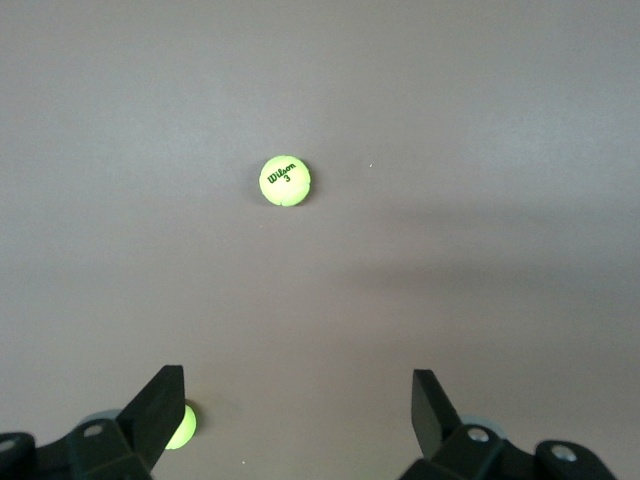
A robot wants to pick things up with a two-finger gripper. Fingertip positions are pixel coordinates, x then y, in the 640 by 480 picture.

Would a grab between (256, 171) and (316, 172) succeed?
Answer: Yes

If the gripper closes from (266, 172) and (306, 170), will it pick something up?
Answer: No

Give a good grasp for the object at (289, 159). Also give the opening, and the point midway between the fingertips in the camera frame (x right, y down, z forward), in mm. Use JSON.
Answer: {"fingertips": [[283, 148], [289, 211]], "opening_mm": 86, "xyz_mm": [-50, -87, 529]}

